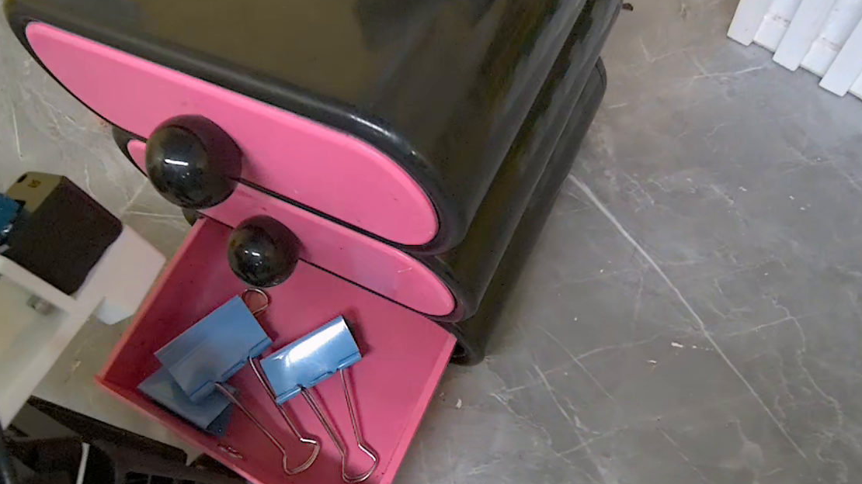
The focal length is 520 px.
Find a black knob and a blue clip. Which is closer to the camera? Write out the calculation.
Black knob: at (191, 149), depth ≈ 17.8 cm
Blue clip: at (325, 349), depth ≈ 29.5 cm
Compare the depths: 17.8 < 29.5
Closer: black knob
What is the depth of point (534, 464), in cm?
28.1
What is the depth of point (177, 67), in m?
0.17
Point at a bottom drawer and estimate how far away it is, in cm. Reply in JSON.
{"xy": [403, 343], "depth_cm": 30.3}
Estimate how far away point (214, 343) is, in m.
0.30
